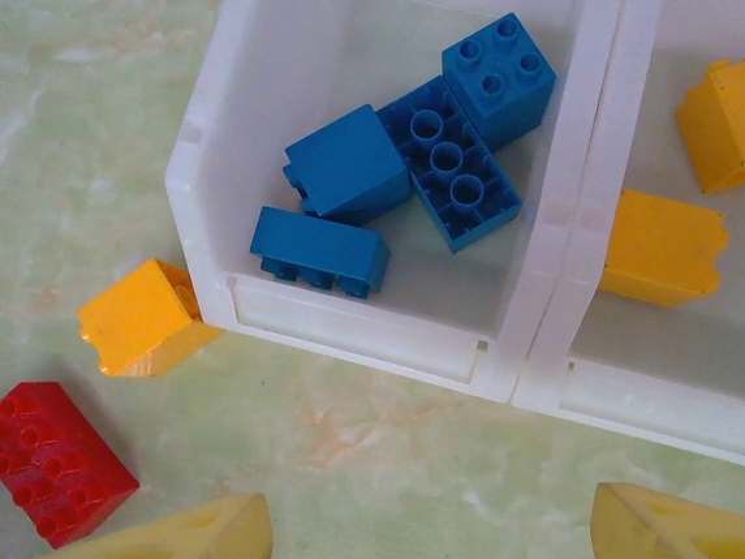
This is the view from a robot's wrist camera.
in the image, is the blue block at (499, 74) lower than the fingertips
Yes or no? no
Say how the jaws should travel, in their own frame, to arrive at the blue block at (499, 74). right 28 millimeters; up 74 millimeters; forward 139 millimeters
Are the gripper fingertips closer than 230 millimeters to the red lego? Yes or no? yes
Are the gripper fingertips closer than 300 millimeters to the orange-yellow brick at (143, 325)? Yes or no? yes
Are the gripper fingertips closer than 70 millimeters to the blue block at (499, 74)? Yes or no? no
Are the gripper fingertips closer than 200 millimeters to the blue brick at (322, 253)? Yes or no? yes
